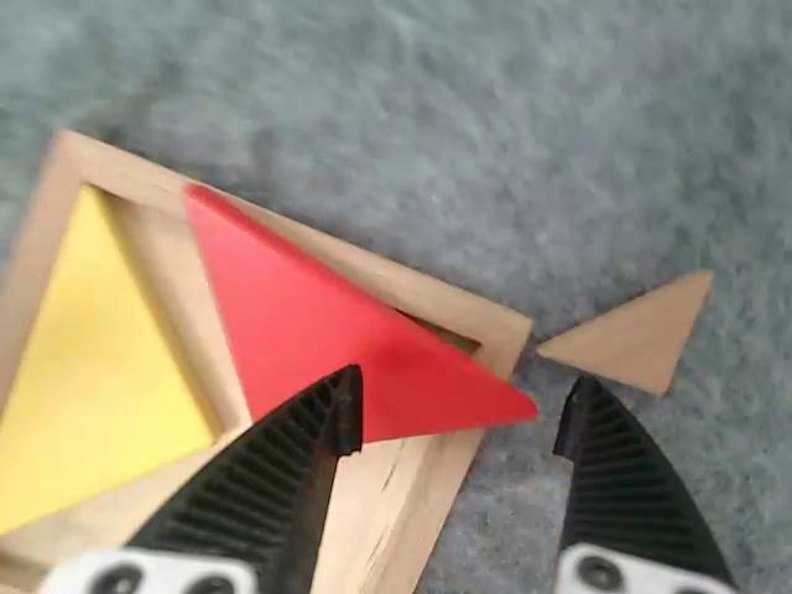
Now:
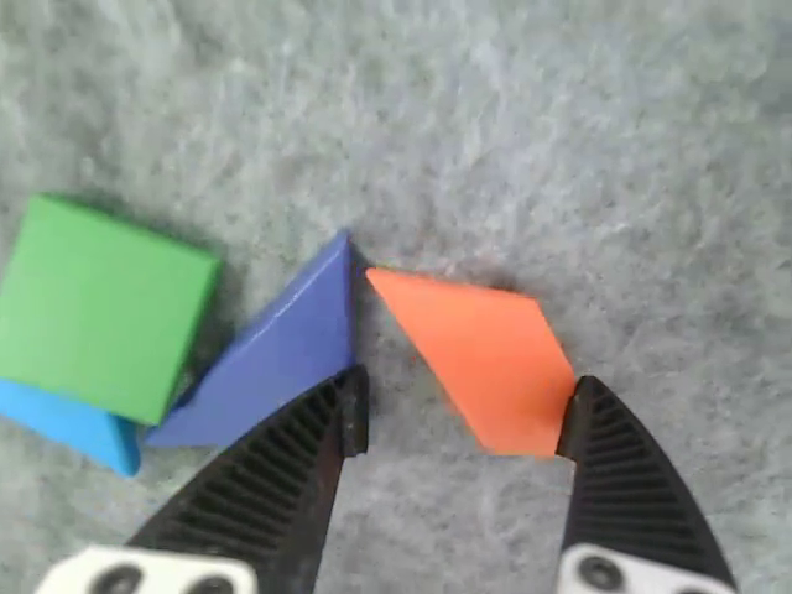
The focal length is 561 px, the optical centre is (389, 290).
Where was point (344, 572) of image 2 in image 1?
out of view
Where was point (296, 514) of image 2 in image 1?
on the gripper
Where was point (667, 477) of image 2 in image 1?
on the gripper
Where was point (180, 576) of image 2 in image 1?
on the gripper
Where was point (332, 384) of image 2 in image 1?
on the gripper
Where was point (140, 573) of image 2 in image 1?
on the gripper
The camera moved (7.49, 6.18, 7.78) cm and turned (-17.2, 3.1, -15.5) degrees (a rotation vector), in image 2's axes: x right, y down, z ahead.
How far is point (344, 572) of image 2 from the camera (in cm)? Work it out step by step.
Same point in image 1: out of view, so can't triangulate
Estimated depth ≈ 15.4 cm
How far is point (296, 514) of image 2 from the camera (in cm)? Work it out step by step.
Same point in image 1: it moves with the camera, so can't triangulate
Estimated depth ≈ 8.6 cm
